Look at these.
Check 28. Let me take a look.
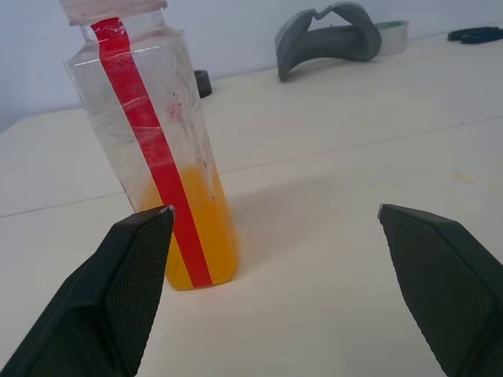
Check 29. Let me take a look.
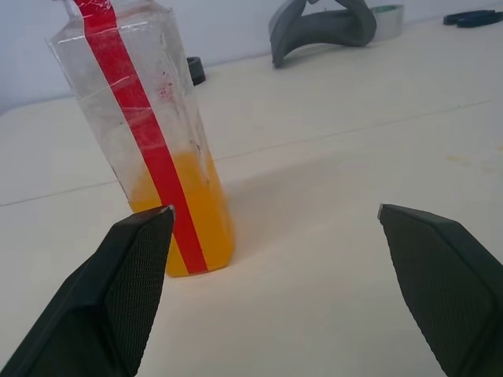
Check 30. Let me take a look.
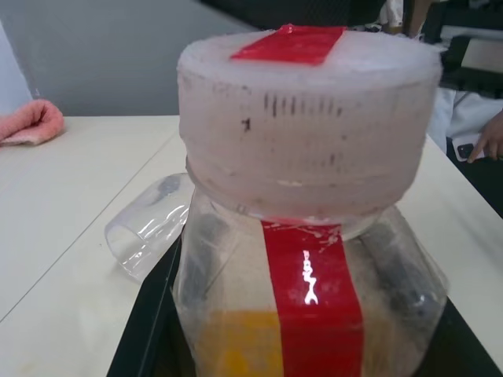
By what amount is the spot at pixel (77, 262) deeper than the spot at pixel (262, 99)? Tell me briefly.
Around 8.3 in deeper.
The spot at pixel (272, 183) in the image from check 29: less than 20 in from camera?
Yes
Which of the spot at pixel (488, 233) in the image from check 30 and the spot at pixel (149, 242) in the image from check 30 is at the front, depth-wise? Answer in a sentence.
It looks like the spot at pixel (149, 242) in the image from check 30 is nearer.
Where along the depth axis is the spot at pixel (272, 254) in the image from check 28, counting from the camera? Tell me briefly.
Looks like 7.9 in.
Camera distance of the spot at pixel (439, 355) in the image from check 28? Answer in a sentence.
The spot at pixel (439, 355) in the image from check 28 sits about 2.8 in away.
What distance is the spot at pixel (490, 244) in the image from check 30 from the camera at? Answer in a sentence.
The camera is 10.5 in from the spot at pixel (490, 244) in the image from check 30.
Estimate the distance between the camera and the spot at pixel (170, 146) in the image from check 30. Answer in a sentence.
That's 19.2 in.
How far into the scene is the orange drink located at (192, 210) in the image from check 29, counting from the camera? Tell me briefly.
Approximately 6.4 in.
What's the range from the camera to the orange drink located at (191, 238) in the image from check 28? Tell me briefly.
About 6.6 in.
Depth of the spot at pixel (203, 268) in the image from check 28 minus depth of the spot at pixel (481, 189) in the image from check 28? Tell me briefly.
About -1.5 in.
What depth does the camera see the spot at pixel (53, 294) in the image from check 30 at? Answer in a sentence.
The camera is 9.6 in from the spot at pixel (53, 294) in the image from check 30.
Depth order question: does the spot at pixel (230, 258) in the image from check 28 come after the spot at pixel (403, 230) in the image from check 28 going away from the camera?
Yes
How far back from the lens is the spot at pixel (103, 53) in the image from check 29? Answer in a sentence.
Its depth is about 4.6 in.
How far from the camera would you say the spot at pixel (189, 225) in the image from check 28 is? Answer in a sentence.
The camera is 6.4 in from the spot at pixel (189, 225) in the image from check 28.
